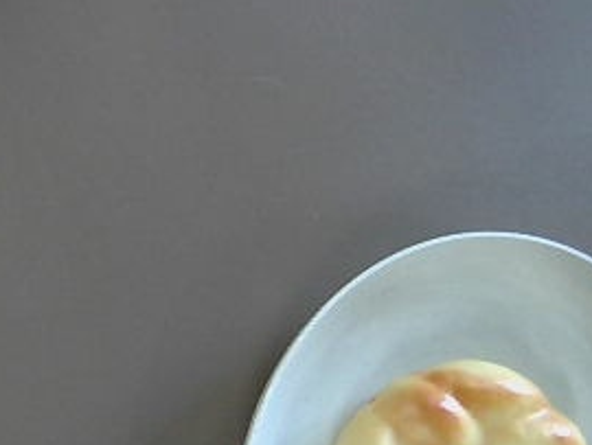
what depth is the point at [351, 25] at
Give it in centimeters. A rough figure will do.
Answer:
38 centimeters.
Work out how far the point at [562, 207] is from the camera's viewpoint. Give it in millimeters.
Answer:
411 millimeters.
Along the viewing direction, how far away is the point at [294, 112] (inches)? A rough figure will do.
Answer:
15 inches.
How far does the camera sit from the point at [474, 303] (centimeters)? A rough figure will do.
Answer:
39 centimeters.
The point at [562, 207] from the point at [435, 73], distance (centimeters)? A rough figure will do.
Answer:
7 centimeters.
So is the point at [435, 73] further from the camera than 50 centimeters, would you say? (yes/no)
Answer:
No.
